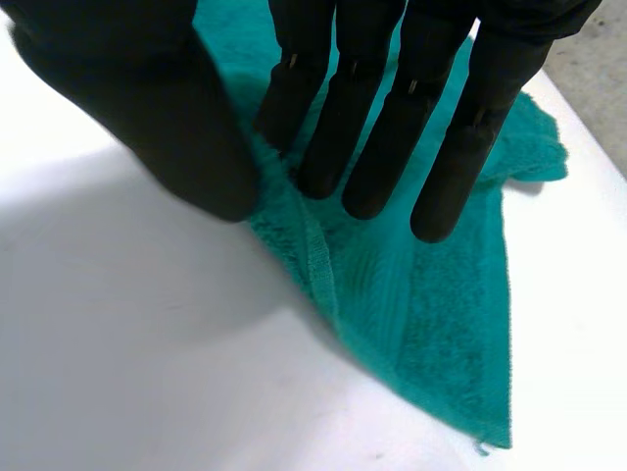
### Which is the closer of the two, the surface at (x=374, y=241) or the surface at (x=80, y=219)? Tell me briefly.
That's the surface at (x=80, y=219).

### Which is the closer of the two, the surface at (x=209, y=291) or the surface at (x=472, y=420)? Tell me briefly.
That's the surface at (x=209, y=291).

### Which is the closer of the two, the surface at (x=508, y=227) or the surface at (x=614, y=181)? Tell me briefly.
That's the surface at (x=508, y=227).

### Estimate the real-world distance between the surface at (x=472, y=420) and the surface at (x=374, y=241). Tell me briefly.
The distance is about 90 mm.

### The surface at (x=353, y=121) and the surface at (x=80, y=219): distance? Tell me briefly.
roughly 96 mm

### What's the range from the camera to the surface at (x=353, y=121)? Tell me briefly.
It's 131 mm away.

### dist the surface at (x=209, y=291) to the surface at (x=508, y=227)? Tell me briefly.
About 223 mm apart.

